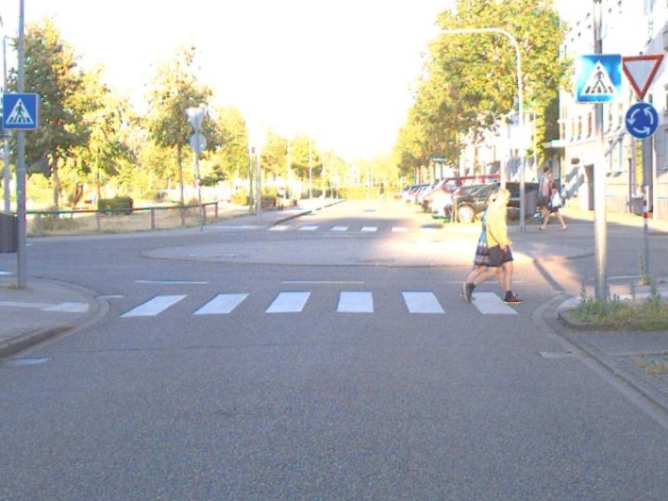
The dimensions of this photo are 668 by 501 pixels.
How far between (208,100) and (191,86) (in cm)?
89

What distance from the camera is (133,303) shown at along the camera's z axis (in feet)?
79.0

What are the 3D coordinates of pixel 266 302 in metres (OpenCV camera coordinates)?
(-1.00, 0.74, 23.06)

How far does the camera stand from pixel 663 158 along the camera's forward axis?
55238 mm

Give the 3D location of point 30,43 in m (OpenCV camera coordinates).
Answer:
(-9.59, -6.24, 48.63)

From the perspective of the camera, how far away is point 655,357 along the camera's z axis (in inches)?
573

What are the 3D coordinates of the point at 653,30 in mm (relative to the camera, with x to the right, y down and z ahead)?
(11984, -7843, 56325)

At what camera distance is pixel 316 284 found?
26975mm

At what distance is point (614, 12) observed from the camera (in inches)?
2591

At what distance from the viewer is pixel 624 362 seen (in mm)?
14317

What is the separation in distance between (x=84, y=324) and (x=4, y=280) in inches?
373

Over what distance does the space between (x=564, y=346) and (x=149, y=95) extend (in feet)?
141

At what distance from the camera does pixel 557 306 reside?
71.6 feet

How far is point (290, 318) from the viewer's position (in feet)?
65.9

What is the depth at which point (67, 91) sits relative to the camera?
48.6m

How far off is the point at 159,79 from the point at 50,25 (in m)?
8.98

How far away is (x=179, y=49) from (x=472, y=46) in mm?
12282
